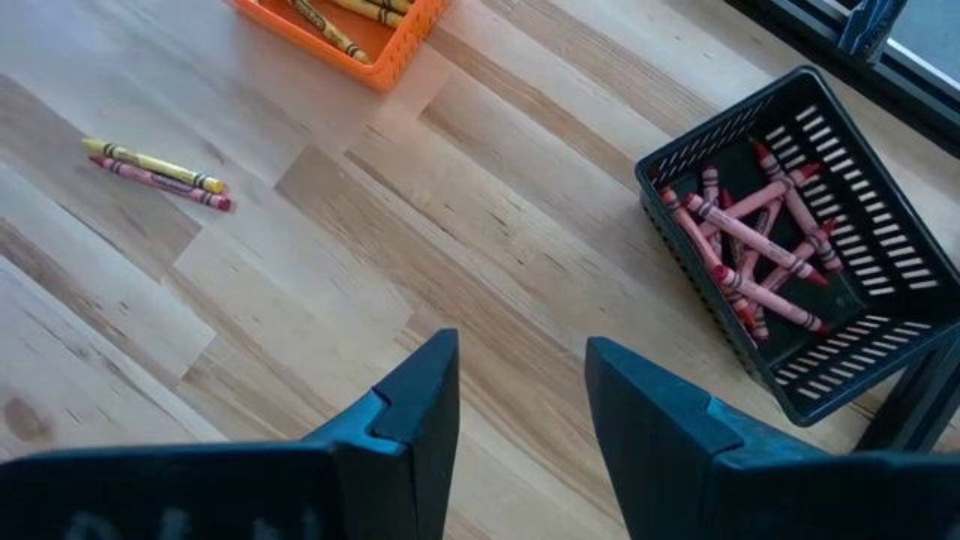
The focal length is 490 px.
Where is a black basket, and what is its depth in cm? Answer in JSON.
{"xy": [888, 306], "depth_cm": 27.7}
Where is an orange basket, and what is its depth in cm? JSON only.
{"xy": [392, 62], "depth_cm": 27.6}
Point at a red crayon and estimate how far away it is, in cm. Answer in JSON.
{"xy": [128, 171], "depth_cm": 30.0}
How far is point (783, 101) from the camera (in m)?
0.27
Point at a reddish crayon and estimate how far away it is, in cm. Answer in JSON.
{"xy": [695, 203], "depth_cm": 27.5}
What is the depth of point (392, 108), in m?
0.31
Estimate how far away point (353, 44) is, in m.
0.31
